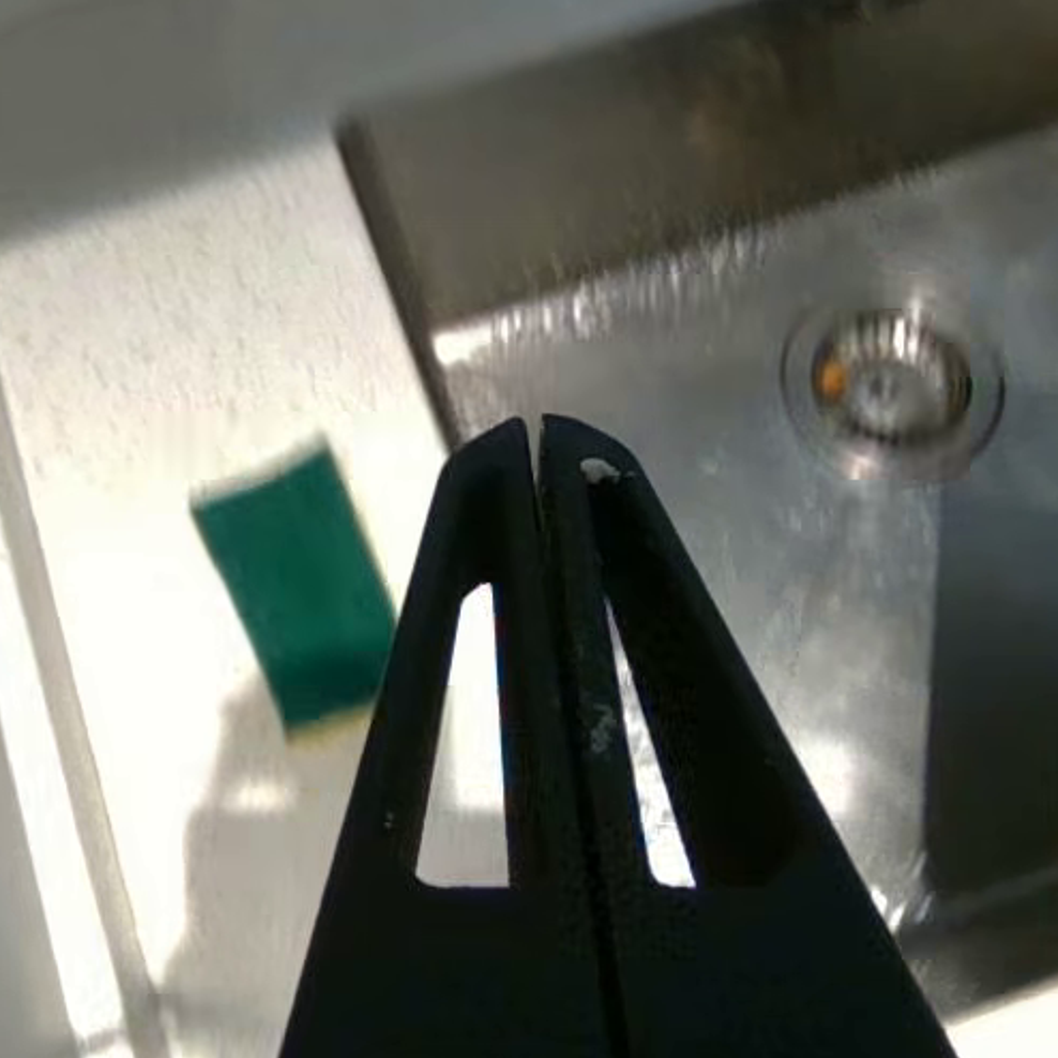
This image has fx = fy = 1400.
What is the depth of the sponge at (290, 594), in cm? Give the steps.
Actual span ≈ 5.2 cm
Opposite edges: (237, 618), (376, 557)
Apparent span = √((376 - 237)² + (618 - 557)²) = 152 px
Depth = focal length · actual span / apparent span = 1400 · 5.2 / 152 = 47.9 cm
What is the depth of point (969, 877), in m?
0.67
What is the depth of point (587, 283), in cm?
76.0
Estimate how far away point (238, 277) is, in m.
0.54
